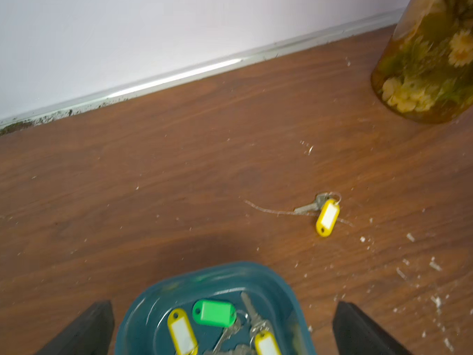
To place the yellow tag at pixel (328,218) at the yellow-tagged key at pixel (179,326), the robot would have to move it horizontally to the left in the image.
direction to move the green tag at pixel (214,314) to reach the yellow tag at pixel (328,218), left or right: right
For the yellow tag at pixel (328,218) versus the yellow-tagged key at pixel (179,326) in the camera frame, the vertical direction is up.
